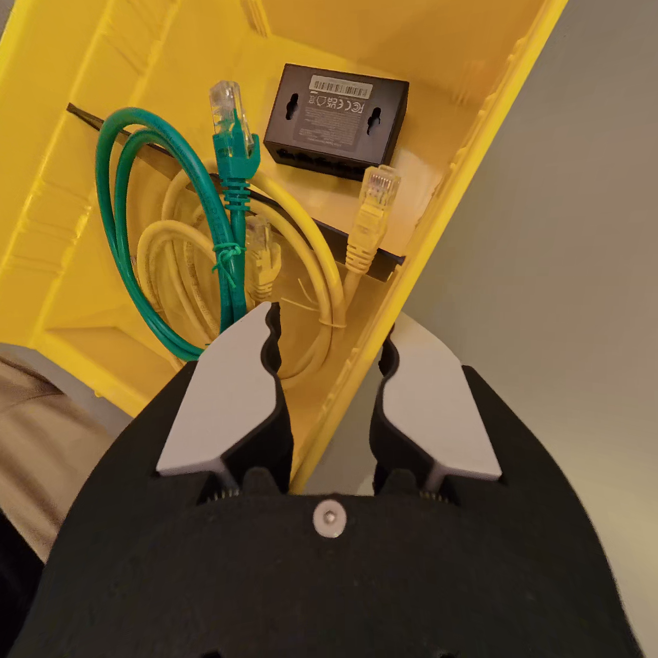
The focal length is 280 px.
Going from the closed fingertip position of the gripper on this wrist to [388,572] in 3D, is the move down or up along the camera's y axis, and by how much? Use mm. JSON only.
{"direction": "down", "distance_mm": 48}

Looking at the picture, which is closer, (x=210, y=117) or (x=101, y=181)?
(x=101, y=181)

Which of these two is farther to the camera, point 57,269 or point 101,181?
point 57,269

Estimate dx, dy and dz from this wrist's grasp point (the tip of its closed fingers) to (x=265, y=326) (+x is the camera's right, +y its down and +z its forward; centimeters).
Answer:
(-2.5, 0.9, -3.6)

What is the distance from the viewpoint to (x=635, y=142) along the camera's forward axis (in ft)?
0.55

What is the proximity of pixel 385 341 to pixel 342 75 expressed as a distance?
0.17m

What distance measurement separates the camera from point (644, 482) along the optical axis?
162mm

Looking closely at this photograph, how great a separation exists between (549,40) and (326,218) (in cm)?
18.1

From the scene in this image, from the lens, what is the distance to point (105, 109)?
164 millimetres

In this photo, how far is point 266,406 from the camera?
7.4 centimetres

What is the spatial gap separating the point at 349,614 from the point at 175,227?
0.17 meters

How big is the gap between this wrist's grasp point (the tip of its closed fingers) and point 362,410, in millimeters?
89

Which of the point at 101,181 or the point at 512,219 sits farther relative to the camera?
the point at 512,219

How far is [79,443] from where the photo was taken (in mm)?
260

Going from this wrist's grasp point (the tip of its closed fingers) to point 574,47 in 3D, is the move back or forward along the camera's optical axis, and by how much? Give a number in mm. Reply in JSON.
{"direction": "forward", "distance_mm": 32}

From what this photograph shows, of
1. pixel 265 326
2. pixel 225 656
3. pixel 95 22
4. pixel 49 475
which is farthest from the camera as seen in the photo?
pixel 49 475

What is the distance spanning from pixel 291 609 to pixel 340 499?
1.7 cm

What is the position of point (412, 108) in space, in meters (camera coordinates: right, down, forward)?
(0.055, -0.145, 0.182)

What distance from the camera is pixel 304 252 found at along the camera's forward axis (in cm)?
13.4

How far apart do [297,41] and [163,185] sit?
0.14 metres

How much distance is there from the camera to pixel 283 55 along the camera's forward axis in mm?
199

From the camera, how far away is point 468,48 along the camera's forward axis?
15.0cm

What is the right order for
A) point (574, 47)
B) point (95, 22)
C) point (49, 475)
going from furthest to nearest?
point (49, 475) > point (574, 47) > point (95, 22)

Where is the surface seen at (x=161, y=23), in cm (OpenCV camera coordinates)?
(-10.1, -18.4, 16.7)

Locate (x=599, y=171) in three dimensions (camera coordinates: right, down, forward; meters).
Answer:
(0.168, -0.098, 0.171)

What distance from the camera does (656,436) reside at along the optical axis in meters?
0.16

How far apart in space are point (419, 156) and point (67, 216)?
228 mm
